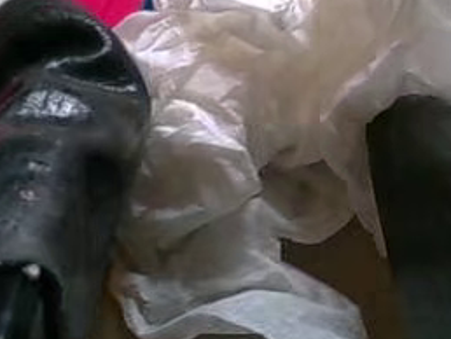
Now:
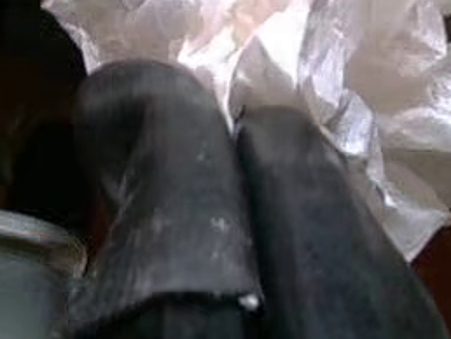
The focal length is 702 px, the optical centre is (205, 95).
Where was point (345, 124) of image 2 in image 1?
moved
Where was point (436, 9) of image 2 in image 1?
moved
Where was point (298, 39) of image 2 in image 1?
moved
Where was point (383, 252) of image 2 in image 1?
on the gripper
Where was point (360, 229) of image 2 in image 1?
on the gripper
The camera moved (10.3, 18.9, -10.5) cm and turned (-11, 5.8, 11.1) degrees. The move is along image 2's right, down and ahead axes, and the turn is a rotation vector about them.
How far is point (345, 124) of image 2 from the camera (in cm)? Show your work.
Same point in image 1: it moved, so can't triangulate
Depth by eye ≈ 10.1 cm
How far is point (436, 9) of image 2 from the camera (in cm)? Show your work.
Same point in image 1: it moved, so can't triangulate
Depth by eye ≈ 11.3 cm
